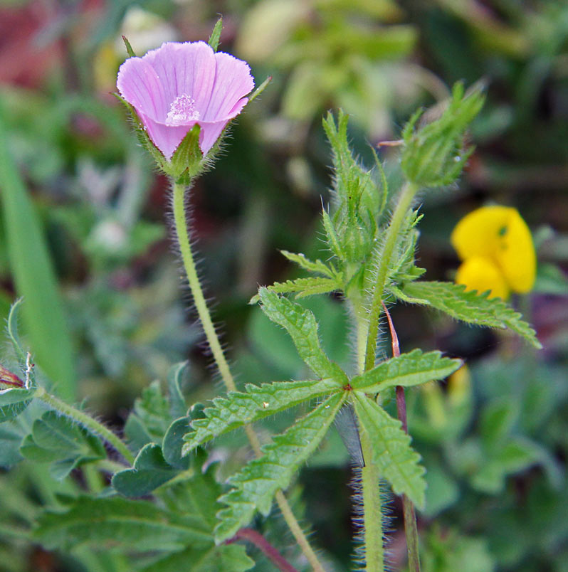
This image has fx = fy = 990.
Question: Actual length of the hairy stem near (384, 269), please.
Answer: close to 0.031 m

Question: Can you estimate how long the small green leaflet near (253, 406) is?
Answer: Probably 0.025 m.

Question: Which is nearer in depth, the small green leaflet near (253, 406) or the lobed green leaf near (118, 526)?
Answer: The small green leaflet.

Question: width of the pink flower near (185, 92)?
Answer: I'd put it at 0.022 m.

